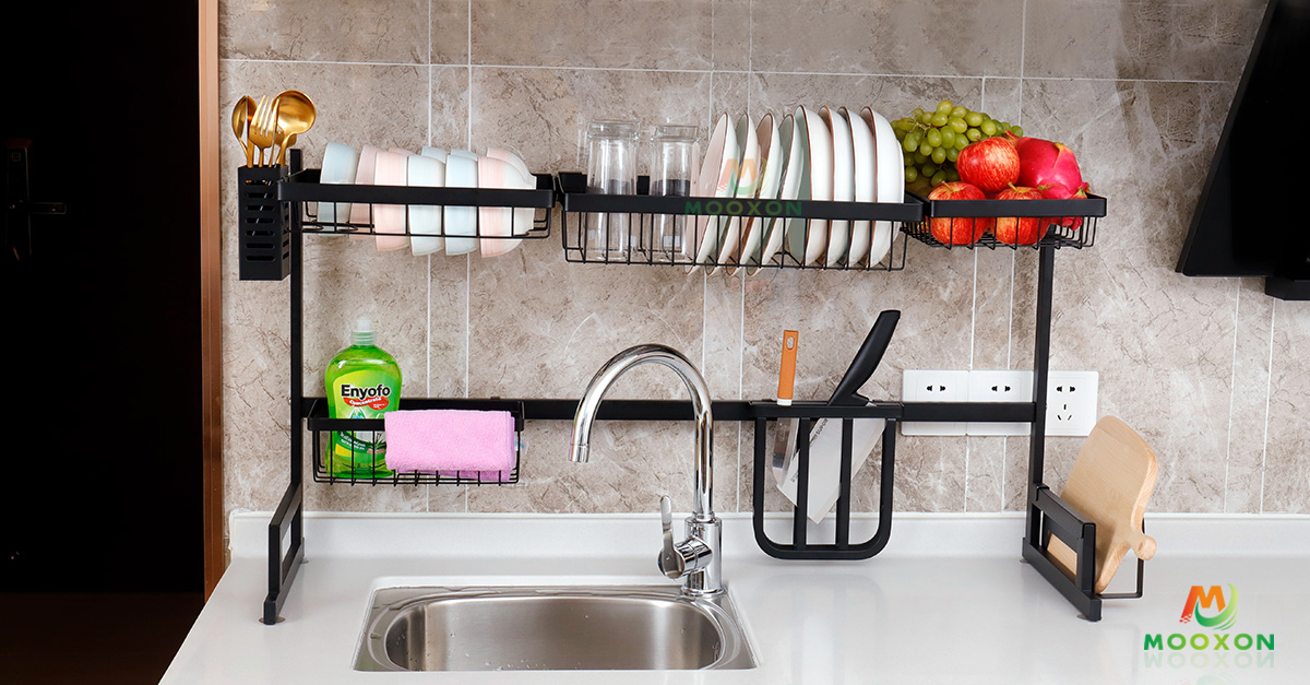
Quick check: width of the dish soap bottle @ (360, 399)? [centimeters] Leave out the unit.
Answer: 8.9
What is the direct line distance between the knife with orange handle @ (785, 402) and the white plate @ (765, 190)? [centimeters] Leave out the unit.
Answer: 30.9
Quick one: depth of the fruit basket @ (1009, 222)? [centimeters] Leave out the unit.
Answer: 185.1
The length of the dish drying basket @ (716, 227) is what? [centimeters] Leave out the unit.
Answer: 43.6
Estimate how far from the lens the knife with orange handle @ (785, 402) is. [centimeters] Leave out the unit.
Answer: 197.7
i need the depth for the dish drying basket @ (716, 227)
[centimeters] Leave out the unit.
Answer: 183.4
